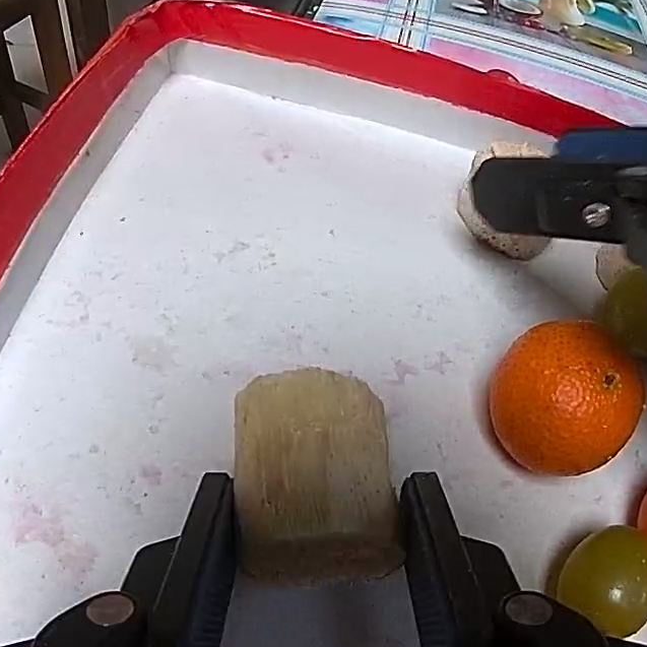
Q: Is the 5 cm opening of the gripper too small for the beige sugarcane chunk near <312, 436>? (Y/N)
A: N
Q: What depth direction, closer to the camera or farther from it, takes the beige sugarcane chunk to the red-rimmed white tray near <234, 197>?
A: farther
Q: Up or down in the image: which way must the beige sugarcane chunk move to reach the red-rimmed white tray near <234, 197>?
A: up
